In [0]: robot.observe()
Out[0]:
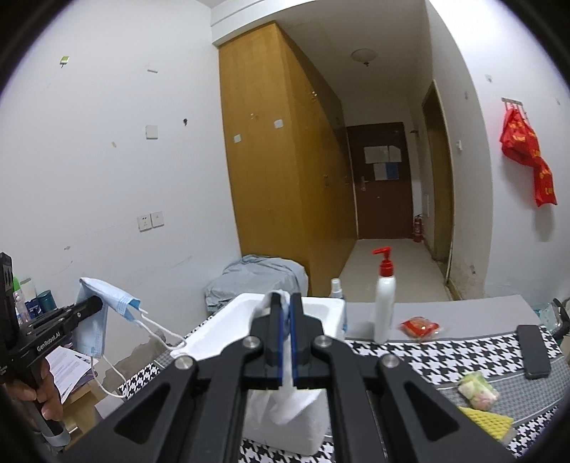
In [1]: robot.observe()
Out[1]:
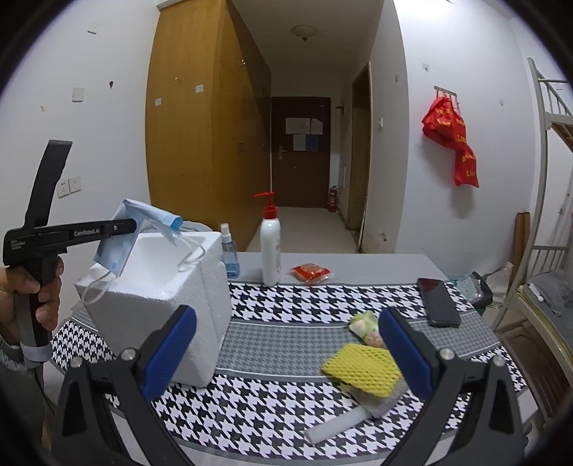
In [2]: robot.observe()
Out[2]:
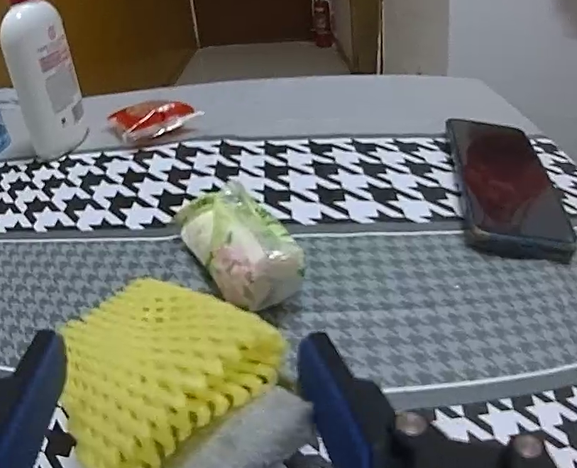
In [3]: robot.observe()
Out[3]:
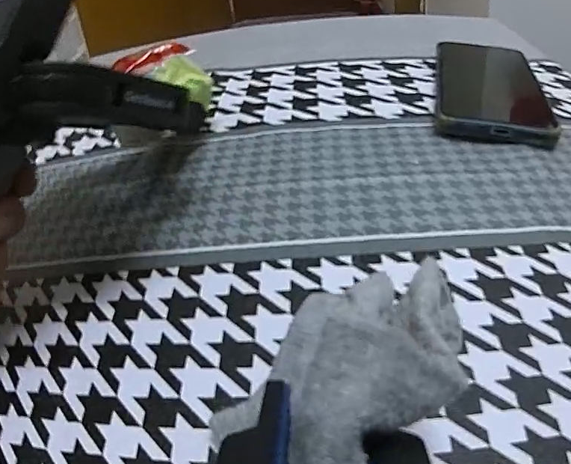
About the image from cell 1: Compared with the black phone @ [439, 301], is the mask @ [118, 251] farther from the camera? nope
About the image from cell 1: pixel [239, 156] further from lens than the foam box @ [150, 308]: yep
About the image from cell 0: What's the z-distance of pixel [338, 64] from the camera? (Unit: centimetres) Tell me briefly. Somewhere near 197.3 cm.
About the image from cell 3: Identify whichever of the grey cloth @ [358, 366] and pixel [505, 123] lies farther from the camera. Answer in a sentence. Pixel [505, 123] lies farther out.
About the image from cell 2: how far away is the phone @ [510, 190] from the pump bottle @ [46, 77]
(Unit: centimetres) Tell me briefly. Just about 37.3 cm.
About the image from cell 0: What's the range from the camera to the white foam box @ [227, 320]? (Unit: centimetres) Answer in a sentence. That's 29.8 cm.
